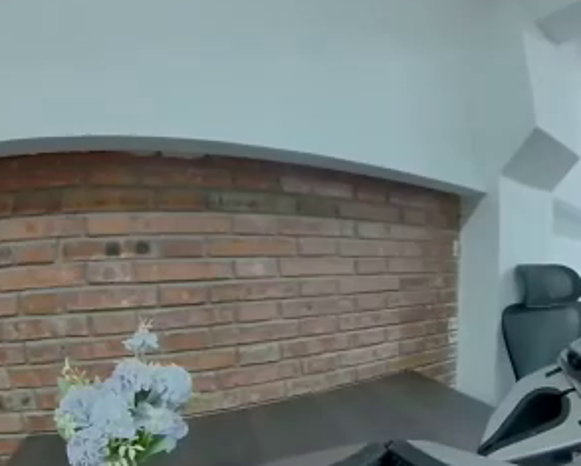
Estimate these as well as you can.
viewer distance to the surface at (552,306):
78 cm
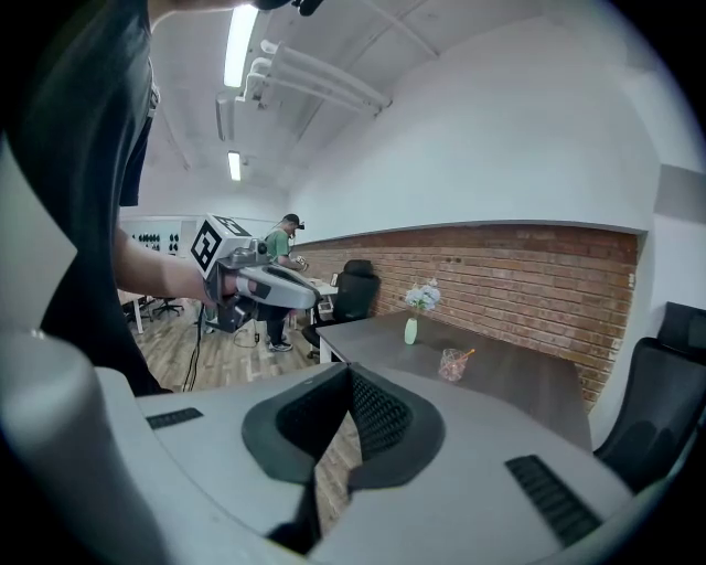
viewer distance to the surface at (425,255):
121 cm
